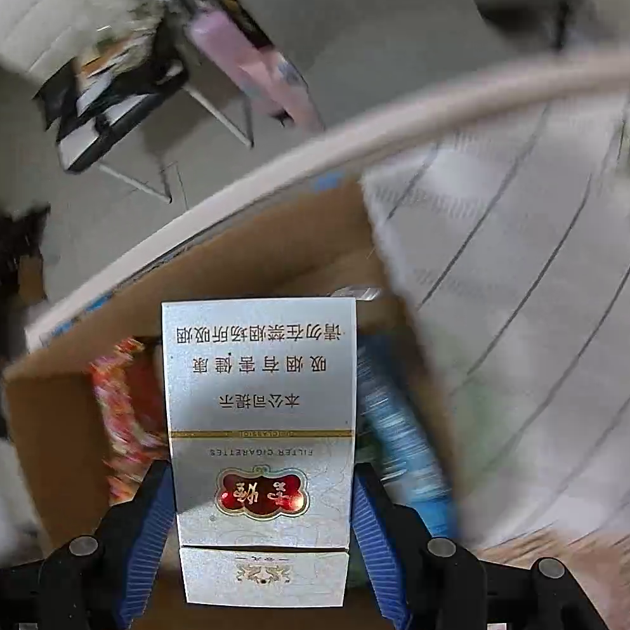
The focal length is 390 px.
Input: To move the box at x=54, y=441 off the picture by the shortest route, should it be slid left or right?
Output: left
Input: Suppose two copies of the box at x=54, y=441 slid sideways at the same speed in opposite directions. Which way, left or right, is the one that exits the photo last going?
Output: right
